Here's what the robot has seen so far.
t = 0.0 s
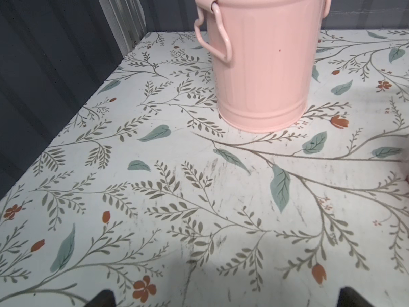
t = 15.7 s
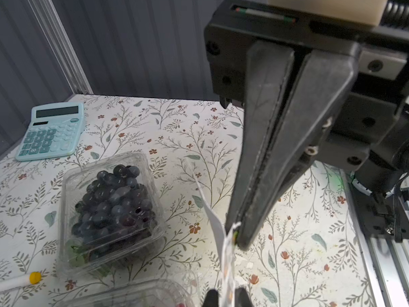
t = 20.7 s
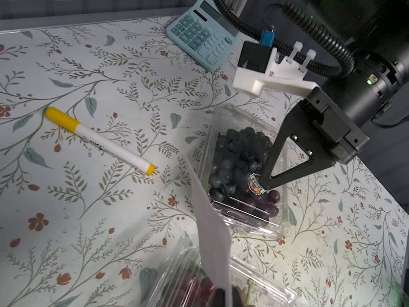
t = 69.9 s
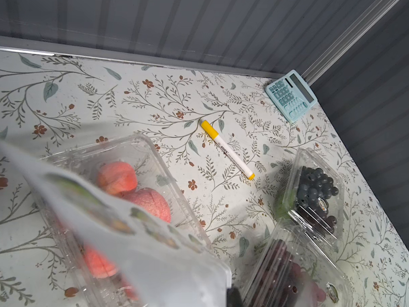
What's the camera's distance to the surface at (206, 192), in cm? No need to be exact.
38
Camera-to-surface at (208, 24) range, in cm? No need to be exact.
50
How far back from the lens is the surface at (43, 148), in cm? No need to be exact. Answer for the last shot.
30
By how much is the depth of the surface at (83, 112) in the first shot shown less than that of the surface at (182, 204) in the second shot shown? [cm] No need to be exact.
12
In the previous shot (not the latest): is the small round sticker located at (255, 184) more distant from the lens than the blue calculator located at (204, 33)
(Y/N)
N
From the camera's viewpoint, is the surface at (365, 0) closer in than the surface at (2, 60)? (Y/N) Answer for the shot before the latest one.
Y
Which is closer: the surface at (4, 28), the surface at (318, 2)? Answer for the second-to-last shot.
surface at (318, 2)
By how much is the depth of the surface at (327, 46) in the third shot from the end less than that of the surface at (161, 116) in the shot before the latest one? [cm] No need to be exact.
28
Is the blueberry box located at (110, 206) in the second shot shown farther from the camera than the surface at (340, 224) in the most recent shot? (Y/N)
N
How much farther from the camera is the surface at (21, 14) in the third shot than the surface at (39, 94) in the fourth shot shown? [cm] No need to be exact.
5
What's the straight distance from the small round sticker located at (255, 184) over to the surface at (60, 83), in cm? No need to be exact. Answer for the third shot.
29
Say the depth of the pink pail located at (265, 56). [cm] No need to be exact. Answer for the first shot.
16
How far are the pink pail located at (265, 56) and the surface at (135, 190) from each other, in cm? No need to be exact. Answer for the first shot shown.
14
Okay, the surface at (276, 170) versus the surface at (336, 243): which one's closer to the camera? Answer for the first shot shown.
surface at (336, 243)
